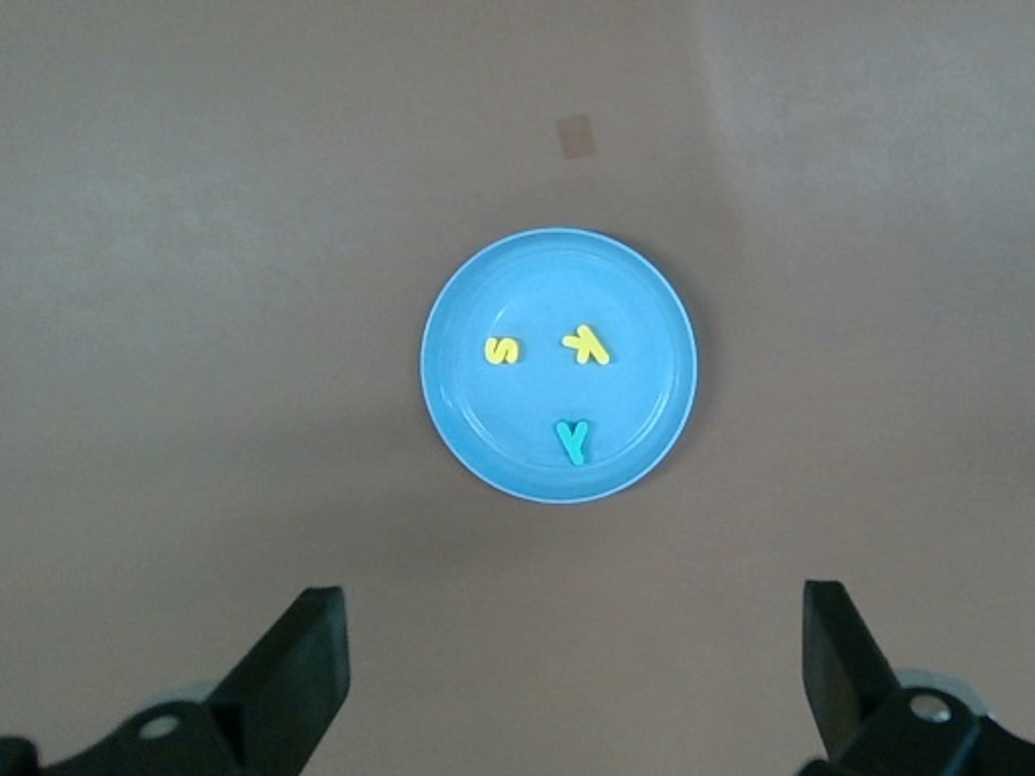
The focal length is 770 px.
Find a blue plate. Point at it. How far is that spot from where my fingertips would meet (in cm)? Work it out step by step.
Where the fingertips would meet: at (578, 598), depth ≈ 16.4 cm
Blue plate: at (556, 426), depth ≈ 56.8 cm
Ahead = object depth − fingertip depth = 56.8 − 16.4 = 40.4 cm
Right of the fingertips ≈ -4.2 cm
Down from the fingertips ≈ 2.6 cm
Total distance = √(ahead² + right² + down²) = √(40.4² + (-4.2)² + 2.6²) = 40.7 cm
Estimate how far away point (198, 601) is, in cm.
59.5
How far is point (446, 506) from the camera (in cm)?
58.3
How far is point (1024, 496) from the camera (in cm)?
56.8
